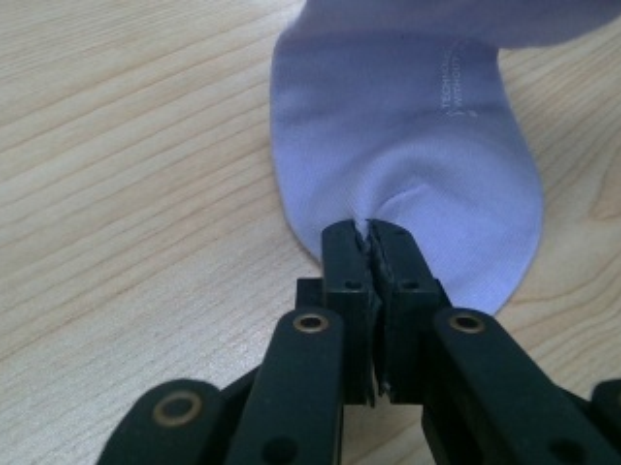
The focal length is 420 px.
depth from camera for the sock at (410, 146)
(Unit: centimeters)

11.4

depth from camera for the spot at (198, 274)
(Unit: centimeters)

11.6

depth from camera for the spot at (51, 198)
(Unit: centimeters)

12.6

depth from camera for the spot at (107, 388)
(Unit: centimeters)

10.3

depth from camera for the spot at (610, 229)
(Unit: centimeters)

12.5

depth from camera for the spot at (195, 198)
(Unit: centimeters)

12.7

